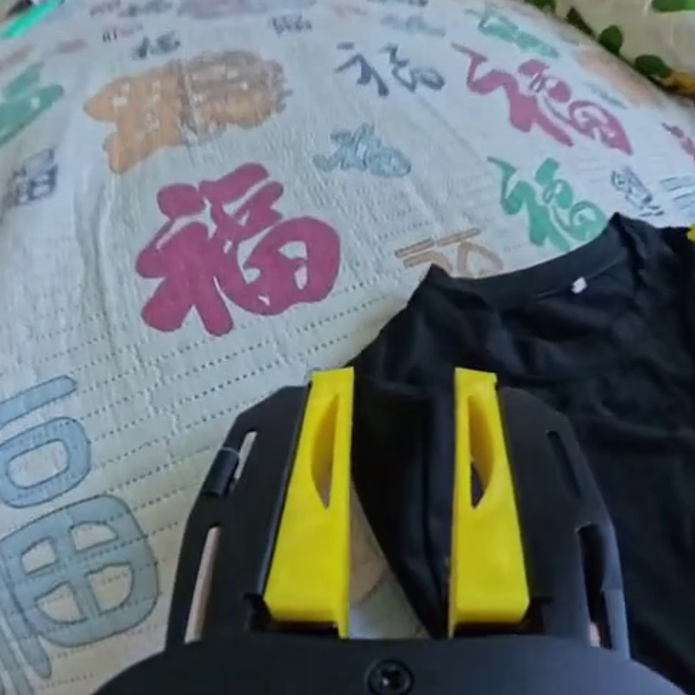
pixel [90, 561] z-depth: 17.2 cm.
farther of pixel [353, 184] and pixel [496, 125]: Pixel [496, 125].
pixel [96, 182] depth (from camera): 27.9 cm.
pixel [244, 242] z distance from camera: 26.5 cm.
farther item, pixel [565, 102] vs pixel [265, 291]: Pixel [565, 102].
